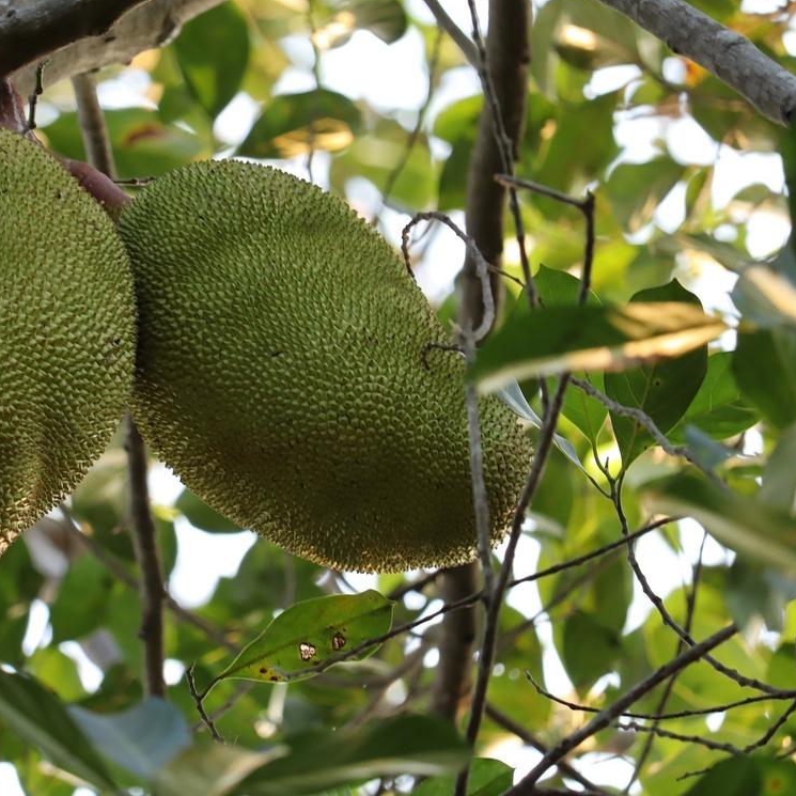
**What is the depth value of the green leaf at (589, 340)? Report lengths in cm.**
102.3

